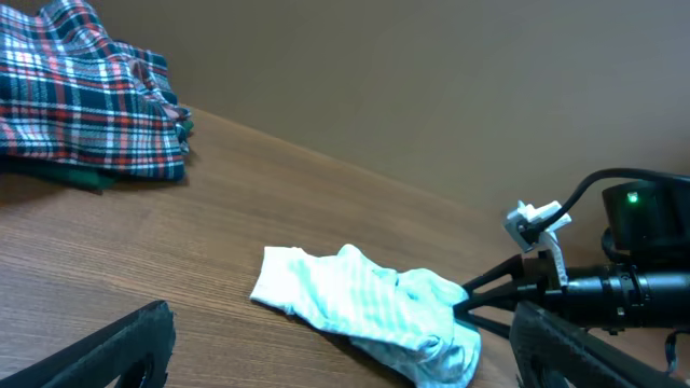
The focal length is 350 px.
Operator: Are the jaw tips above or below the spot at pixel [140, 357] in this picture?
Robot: The jaw tips appear above the spot at pixel [140, 357] in the picture.
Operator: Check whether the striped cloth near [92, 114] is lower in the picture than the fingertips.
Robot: No.
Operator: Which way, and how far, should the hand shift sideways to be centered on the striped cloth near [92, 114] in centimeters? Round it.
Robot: Compared with the fingertips, the striped cloth near [92, 114] sits off to the side by 23cm to the left.
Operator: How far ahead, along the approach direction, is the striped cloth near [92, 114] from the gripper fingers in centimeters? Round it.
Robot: Along the gripper's pointing direction, the striped cloth near [92, 114] lies ahead of the fingertips by 24cm.
